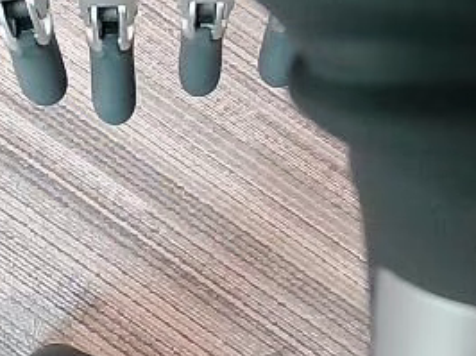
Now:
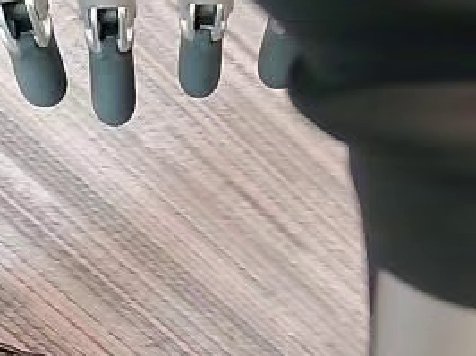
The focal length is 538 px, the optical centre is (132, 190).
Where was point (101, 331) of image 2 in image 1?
[217, 342]
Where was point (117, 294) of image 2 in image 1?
[227, 300]
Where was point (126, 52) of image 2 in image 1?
on the gripper
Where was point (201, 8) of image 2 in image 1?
on the gripper
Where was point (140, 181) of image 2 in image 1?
[238, 176]
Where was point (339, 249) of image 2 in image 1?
hidden
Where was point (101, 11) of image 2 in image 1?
on the gripper
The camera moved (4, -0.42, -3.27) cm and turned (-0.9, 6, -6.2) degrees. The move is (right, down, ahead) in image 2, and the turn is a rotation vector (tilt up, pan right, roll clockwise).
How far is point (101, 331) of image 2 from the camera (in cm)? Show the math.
Match in image 1: (217, 342)
Lens distortion: small
Without the rotation = (217, 342) rotated by (0.9, -6, 6.2) degrees = (144, 337)
Disparity in x = 144 − 101 = 43 px
Pixels from centre = 144 − 132 = 12 px
Depth = (focal length × move right − pixels from centre × move ahead) / disparity = (538 × 4 − 12 × (-3.27)) / 43 = (2152 − (-39.24)) / 43 = 2191.24 / 43 = 51.0 cm
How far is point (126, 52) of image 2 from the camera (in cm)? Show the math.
Match in image 1: it moves with the camera, so can't triangulate
Estimated depth ≈ 15.8 cm
